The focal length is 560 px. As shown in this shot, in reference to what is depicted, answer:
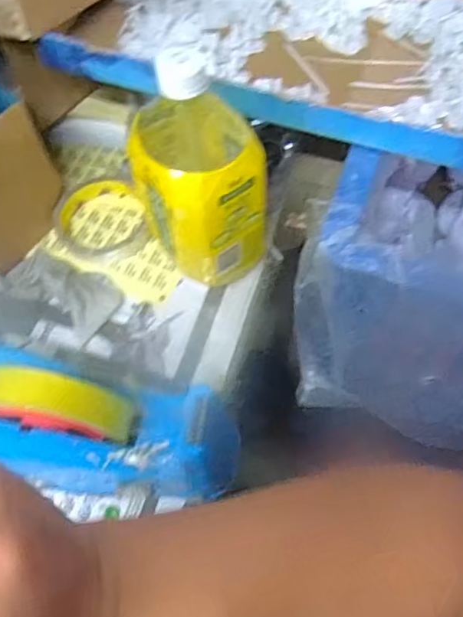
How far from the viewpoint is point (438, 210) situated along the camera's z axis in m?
0.729

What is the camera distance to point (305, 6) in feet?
1.601

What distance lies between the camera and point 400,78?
17.84 inches

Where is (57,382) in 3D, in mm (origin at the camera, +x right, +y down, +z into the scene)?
(-103, 44, 337)

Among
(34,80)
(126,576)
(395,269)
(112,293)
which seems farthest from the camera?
(34,80)

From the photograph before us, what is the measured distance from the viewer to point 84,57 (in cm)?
44.3

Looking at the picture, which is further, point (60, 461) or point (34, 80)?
point (34, 80)

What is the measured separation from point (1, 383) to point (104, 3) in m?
0.357

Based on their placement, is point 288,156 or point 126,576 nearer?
point 126,576

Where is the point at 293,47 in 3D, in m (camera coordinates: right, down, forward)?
(0.054, -0.227, 0.475)

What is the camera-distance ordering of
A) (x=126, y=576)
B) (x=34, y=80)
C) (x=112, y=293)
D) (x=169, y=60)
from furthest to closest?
1. (x=34, y=80)
2. (x=112, y=293)
3. (x=169, y=60)
4. (x=126, y=576)

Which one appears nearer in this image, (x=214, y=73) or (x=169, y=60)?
(x=169, y=60)

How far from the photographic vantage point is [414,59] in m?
0.465

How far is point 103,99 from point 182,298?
0.808ft

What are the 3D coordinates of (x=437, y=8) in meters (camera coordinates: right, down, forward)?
(0.185, -0.271, 0.486)

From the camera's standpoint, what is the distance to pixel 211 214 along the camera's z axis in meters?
0.388

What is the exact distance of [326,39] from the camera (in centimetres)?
47.4

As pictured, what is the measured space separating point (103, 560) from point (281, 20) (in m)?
0.461

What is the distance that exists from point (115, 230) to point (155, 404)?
0.701 feet

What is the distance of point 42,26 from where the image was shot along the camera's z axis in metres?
0.444

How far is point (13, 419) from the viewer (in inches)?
13.69

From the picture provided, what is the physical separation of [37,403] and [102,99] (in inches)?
14.40

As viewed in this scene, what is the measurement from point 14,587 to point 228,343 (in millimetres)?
335
